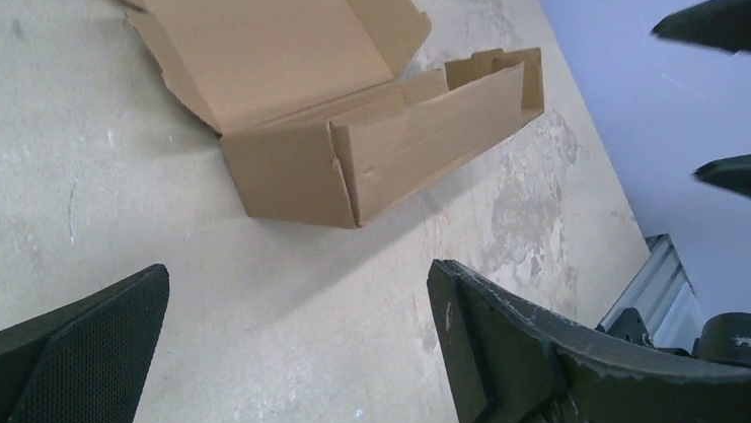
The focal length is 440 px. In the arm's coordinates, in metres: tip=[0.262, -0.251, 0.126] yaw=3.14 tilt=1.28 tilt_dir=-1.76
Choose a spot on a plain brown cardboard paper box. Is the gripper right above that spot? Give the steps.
Plain brown cardboard paper box: at (284, 45)
Spot straight below the gripper: (199, 306)
Gap right in the picture ~ 0.040 m
Gap up in the picture ~ 0.191 m
Picture right, in the arm's axes = (cos(yaw), sin(yaw)) = (cos(3.14), sin(3.14)) = (-1.000, 0.002)
Picture up, in the arm's axes = (-sin(yaw), cos(yaw)) = (-0.002, -1.000)
Move = gap right * picture right + gap up * picture up = 0.040 * (-1.000, 0.002) + 0.191 * (-0.002, -1.000) = (-0.040, -0.191) m
Goal = tip + move = (0.262, -0.251) + (-0.040, -0.191) = (0.222, -0.442) m
Length of the move = sqrt((-0.040)**2 + (-0.191)**2) = 0.195 m
Lined up (within 0.02 m)? 0.195 >= 0.02, so no
